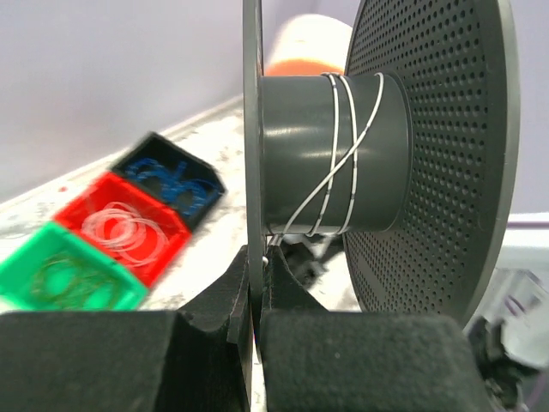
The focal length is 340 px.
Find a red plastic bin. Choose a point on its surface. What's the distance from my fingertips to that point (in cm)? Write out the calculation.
Where the fingertips would meet: at (262, 252), depth ≈ 14.9 cm
Red plastic bin: at (109, 188), depth ≈ 59.2 cm
Forward = object depth − fingertip depth = 59.2 − 14.9 = 44.3 cm
Right of the fingertips ≈ -29.1 cm
Down from the fingertips ≈ -5.7 cm
Distance = √(forward² + right² + down²) = √(44.3² + (-29.1)² + (-5.7)²) = 53.3 cm
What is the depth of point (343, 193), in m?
0.148
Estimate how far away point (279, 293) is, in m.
0.090
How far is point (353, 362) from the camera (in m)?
0.030
